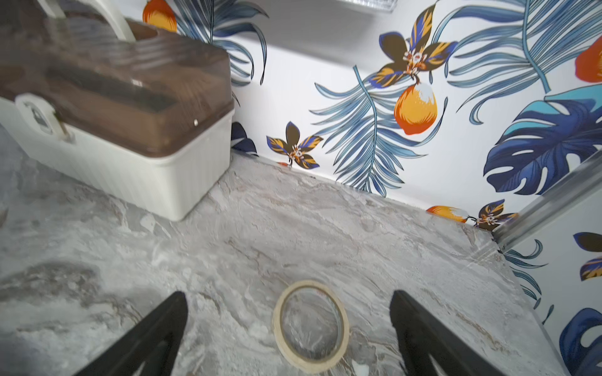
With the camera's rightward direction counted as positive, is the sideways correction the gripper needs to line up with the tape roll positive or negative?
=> Positive
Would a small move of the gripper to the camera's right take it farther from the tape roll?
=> No
